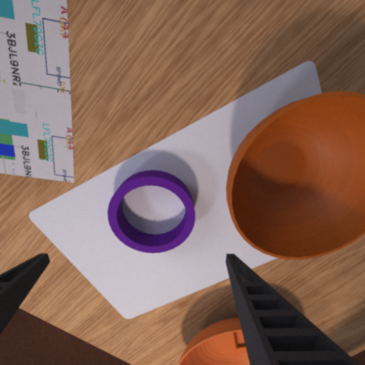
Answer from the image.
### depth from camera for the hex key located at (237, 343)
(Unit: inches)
12.2 inches

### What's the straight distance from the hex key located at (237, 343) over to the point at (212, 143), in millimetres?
331 millimetres

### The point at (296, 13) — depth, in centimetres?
16.8 centimetres

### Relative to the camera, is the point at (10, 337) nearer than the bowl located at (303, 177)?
No

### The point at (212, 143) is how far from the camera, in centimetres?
20.4 centimetres

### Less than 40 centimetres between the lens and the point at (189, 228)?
Yes

